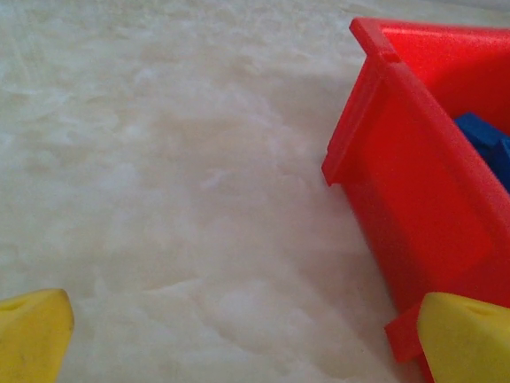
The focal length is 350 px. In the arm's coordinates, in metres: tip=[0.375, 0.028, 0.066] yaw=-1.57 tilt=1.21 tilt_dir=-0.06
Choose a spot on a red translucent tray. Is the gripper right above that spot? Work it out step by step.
Red translucent tray: pixel (445, 230)
Going straight down, the gripper lands at: (224, 364)
Error right in the image ≈ 0.065 m
Error up in the image ≈ 0.027 m
Image right, in the arm's axes = (cos(yaw), sin(yaw)) = (cos(-1.57), sin(-1.57)) = (0.001, -1.000)
Image up, in the arm's axes = (-sin(yaw), cos(yaw)) = (1.000, 0.001)
Move = error right · image right + error up · image up = 0.065 · (0.001, -1.000) + 0.027 · (1.000, 0.001) = (0.027, -0.065) m
Target = tip + move = (0.375, 0.028) + (0.027, -0.065) = (0.402, -0.037) m
Distance to move = √(0.027² + (-0.065)²) = 0.070 m
Lined up (within 0.02 m)? 0.070 ≥ 0.02, so no
